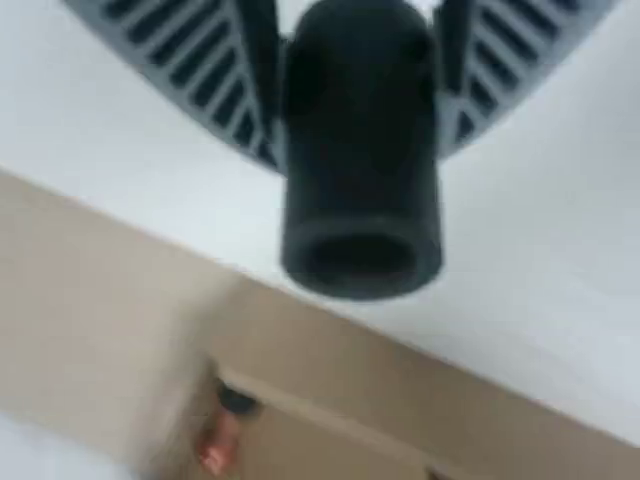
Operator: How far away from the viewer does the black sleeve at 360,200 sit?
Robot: 103 mm
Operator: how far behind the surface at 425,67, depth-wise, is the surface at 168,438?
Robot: 111 mm
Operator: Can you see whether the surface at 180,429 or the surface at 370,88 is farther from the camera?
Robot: the surface at 180,429
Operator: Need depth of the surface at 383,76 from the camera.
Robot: 112 mm
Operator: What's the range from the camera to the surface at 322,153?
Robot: 109 mm
